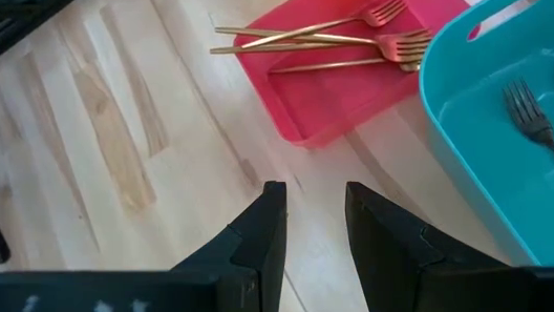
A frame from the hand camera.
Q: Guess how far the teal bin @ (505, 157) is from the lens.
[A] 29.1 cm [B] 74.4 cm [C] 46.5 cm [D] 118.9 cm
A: [A]
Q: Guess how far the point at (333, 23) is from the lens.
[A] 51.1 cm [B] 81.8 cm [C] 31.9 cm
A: [C]
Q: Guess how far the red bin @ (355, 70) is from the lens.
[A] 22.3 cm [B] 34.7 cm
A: [B]
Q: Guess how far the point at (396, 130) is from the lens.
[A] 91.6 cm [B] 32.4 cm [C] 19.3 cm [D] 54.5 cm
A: [B]
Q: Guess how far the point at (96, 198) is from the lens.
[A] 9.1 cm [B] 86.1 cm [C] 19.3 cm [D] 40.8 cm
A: [D]
